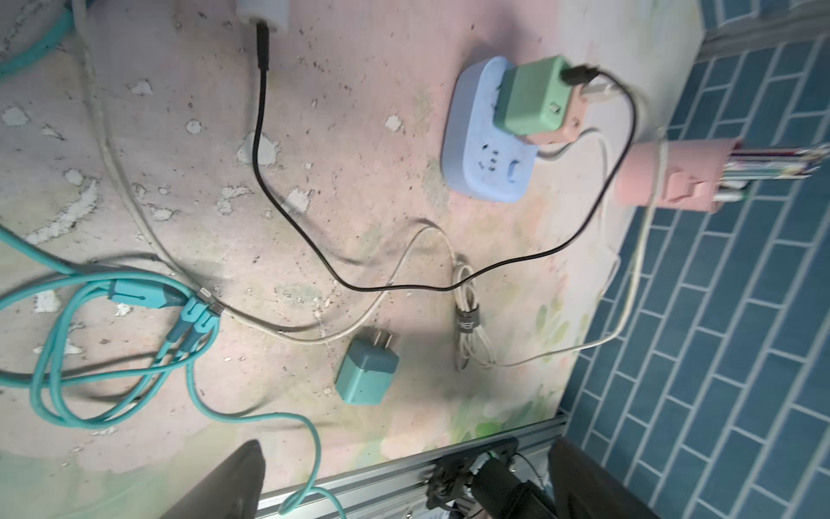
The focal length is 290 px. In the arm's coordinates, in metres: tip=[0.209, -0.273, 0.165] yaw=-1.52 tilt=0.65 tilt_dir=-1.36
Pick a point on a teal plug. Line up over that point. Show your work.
Teal plug: at (370, 363)
Where the gripper would land: (279, 290)
Offset right in the image: about 0.055 m
Offset up in the image: about -0.066 m
Image right, in the arm's axes = (cos(yaw), sin(yaw)) = (cos(-1.52), sin(-1.52)) = (0.051, -0.999)
Image up, in the arm's axes = (-sin(yaw), cos(yaw)) = (0.999, 0.051)
Move = offset right * image right + offset up * image up = 0.055 * (0.051, -0.999) + (-0.066) * (0.999, 0.051) = (-0.063, -0.058) m
New position = tip + move = (0.209, -0.273) + (-0.063, -0.058) = (0.146, -0.331) m
Length of the move = sqrt((-0.063)^2 + (-0.058)^2) = 0.086 m
Lined up already (within 0.02 m)? 0.086 >= 0.02, so no
